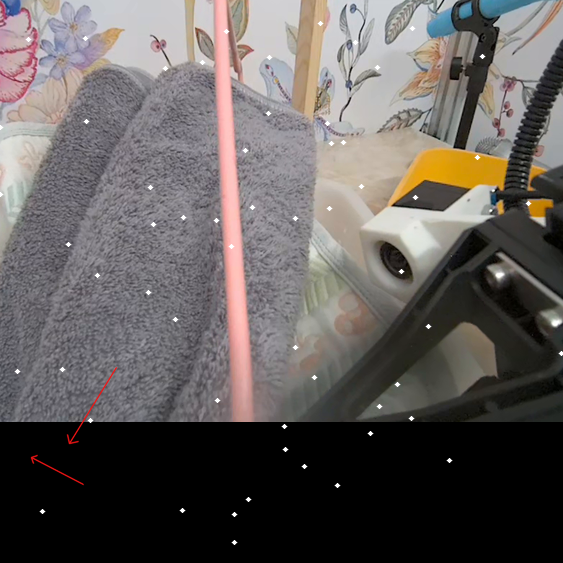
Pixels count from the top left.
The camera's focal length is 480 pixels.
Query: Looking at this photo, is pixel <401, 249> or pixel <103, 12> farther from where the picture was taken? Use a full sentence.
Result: Of pixel <401, 249> and pixel <103, 12>, the more distant from the viewpoint is pixel <103, 12>.
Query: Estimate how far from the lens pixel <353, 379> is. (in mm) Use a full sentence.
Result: The estimated depth of pixel <353, 379> from the camera is 135 millimeters.
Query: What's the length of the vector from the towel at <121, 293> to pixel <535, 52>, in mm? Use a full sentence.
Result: The vector from the towel at <121, 293> to pixel <535, 52> has a length of 794 millimeters.
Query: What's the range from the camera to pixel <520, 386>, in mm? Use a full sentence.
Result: Relative to the camera, pixel <520, 386> sits at a depth of 111 millimeters.
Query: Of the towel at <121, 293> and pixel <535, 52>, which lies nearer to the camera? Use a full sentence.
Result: When the towel at <121, 293> and pixel <535, 52> are compared by distance to the camera, the closer is the towel at <121, 293>.
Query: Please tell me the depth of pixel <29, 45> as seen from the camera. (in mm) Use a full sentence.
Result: In this image, the depth of pixel <29, 45> is roughly 512 millimeters.
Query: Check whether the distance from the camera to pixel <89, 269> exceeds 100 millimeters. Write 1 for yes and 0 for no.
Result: 1
